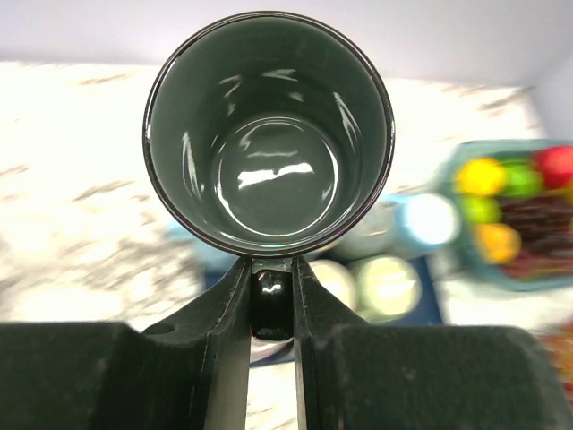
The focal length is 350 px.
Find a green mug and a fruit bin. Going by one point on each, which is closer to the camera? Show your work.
Green mug: pixel (269, 120), depth: about 16.6 cm
Fruit bin: pixel (532, 210), depth: about 55.3 cm
Comparison: 16.6 < 55.3
Closer: green mug
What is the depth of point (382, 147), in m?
0.13
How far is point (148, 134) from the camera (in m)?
0.13
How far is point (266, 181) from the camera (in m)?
0.16
